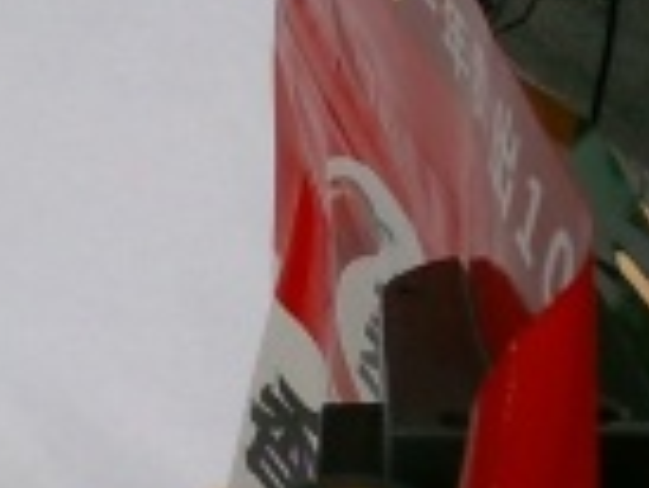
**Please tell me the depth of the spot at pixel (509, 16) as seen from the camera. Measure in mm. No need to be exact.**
1667

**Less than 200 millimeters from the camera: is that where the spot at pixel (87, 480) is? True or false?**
false

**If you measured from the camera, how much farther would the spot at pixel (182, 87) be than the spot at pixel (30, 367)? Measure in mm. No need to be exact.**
94

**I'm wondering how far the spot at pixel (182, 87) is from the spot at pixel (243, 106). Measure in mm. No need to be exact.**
26

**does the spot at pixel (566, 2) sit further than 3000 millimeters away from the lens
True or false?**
false

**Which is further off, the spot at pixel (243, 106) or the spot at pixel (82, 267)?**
spot at pixel (243, 106)

